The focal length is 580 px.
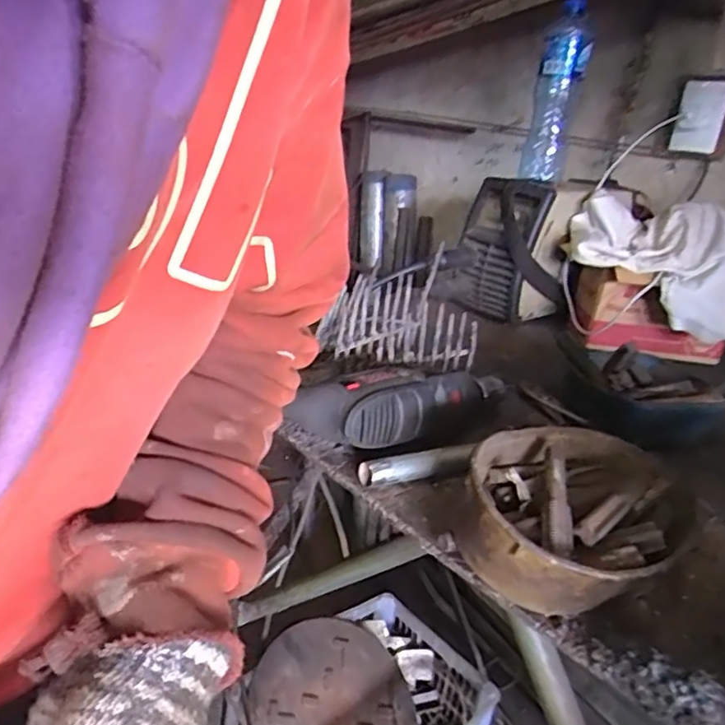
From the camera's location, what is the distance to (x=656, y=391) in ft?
2.09

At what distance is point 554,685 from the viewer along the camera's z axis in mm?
456

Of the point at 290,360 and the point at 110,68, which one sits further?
the point at 290,360

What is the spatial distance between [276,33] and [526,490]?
35.0cm

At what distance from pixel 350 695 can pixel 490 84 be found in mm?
1238

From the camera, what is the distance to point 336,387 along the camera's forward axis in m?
0.52

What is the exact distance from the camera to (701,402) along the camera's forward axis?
24.61 inches

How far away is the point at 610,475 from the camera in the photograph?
1.589 feet

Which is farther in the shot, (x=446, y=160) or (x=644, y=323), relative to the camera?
(x=446, y=160)

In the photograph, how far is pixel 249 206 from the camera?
0.723 feet

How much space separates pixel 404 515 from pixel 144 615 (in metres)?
0.26

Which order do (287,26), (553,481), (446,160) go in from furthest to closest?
(446,160) > (553,481) > (287,26)

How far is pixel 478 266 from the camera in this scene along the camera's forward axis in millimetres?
948

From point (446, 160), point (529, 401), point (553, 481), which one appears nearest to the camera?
point (553, 481)

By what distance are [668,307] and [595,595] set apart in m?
0.54

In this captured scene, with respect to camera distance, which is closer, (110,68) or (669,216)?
(110,68)

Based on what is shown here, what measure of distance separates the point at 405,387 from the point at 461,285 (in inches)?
18.22

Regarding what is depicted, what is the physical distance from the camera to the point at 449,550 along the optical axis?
43.5cm

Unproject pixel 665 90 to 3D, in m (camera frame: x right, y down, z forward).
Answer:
(0.517, -0.464, 1.007)

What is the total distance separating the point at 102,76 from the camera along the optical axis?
12.7 cm

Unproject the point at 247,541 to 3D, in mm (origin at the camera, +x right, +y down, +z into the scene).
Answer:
(-57, 88, 287)

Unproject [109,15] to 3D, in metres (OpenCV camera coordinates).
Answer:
(-0.054, -0.075, 0.123)

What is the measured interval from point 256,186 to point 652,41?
1033mm
